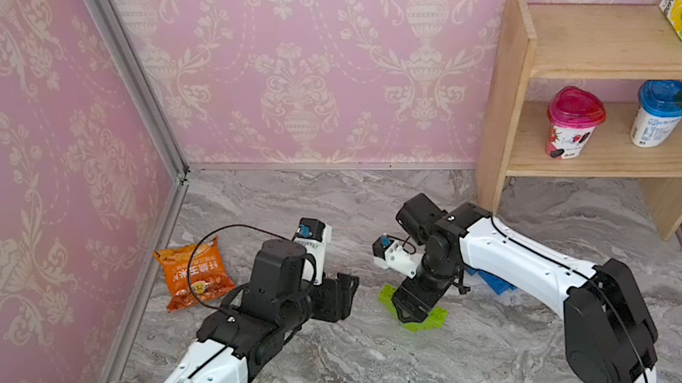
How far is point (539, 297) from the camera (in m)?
0.616
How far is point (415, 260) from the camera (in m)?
0.860
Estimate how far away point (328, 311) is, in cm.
73.0
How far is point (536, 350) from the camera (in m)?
0.937
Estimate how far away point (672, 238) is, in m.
1.086
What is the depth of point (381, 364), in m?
0.914
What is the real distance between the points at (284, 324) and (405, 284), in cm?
26.6
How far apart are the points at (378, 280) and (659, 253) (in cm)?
60.3
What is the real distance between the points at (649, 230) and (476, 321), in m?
0.460
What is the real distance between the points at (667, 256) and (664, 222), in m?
0.073
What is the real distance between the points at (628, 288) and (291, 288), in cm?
39.9
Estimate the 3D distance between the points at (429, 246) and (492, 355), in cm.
31.5
